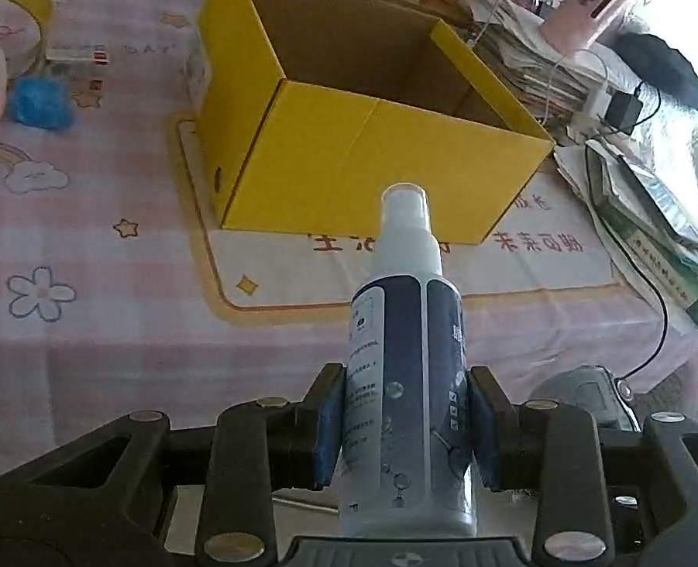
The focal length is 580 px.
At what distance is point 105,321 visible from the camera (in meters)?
0.29

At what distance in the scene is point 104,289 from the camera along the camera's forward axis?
1.009 feet

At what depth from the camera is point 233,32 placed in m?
0.38

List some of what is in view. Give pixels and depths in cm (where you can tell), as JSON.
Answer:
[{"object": "yellow tape roll", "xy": [7, 2]}, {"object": "yellow box", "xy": [348, 138], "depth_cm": 35.7}, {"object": "blue wad", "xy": [42, 103], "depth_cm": 35.4}]

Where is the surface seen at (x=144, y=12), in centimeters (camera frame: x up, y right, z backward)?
(28.4, -22.5, -54.4)

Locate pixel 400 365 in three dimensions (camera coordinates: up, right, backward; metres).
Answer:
(-0.018, 0.011, -0.126)

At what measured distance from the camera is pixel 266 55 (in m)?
0.33

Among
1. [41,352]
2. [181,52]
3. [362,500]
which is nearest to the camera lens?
[362,500]

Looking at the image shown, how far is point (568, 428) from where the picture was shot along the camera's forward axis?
88 mm

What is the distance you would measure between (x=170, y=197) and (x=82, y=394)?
145 mm

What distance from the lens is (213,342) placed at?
0.32 metres

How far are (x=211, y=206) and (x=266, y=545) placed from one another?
13.71 inches

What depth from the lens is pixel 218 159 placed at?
39.0cm

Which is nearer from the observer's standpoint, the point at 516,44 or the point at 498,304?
the point at 498,304

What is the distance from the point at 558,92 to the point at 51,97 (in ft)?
2.43

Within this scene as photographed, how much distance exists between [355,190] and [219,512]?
34.3cm

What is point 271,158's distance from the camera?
13.67 inches
